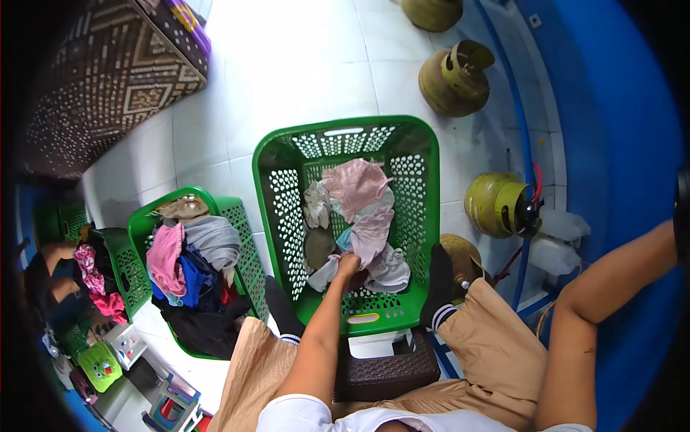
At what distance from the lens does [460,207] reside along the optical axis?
32.70 inches

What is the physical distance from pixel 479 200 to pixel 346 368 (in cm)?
66.1

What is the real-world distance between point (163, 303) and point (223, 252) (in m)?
0.381

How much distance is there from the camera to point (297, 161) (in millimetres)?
716

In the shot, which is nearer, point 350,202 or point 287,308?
point 287,308

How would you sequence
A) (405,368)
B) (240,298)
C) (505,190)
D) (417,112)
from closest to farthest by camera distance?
(405,368), (240,298), (505,190), (417,112)

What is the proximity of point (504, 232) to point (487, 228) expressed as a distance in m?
0.065

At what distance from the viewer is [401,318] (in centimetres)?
57.1

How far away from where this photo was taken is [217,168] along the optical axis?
73.5cm

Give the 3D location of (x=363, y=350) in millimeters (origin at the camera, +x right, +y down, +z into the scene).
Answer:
(40, 600, 870)

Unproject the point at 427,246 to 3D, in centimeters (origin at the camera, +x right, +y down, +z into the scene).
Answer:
(19.5, 7.7, 57.0)

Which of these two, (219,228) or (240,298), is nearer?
(219,228)

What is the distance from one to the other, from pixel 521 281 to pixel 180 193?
1258 millimetres

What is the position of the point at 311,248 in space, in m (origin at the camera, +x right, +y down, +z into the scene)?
(-0.136, 0.099, 0.693)

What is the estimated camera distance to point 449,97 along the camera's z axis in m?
0.579

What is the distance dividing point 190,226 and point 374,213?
583 mm

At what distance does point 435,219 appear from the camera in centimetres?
53.3

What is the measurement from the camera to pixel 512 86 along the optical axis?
0.601 meters

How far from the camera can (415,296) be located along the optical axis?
0.633m

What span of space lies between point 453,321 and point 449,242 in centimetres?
32.6

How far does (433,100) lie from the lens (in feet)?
2.083

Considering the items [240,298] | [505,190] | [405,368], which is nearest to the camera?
[405,368]

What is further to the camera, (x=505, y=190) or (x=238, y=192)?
(x=238, y=192)
